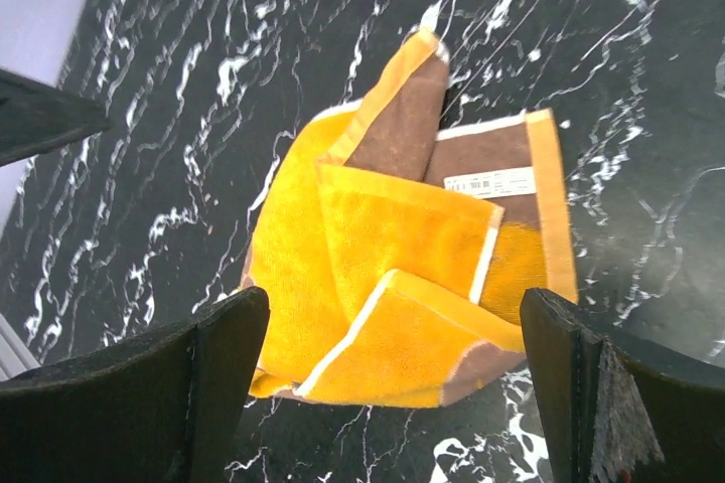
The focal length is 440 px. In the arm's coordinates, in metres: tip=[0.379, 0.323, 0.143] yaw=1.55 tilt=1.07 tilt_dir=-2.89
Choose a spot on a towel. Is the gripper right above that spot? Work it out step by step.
Towel: at (409, 235)
Spot straight below the gripper: (490, 298)
Error right in the image: about -0.047 m
Error up in the image: about 0.039 m
Image right, in the arm's axes = (cos(yaw), sin(yaw)) = (cos(1.55), sin(1.55)) = (0.021, 1.000)
Image up, in the arm's axes = (-sin(yaw), cos(yaw)) = (-1.000, 0.021)
Move = error right * image right + error up * image up = -0.047 * (0.021, 1.000) + 0.039 * (-1.000, 0.021) = (-0.040, -0.046) m
Target = tip + move = (0.379, 0.323) + (-0.040, -0.046) = (0.339, 0.277) m
Length of the move = sqrt((-0.040)^2 + (-0.046)^2) = 0.061 m
Lined up (within 0.02 m)? 0.061 >= 0.02, so no
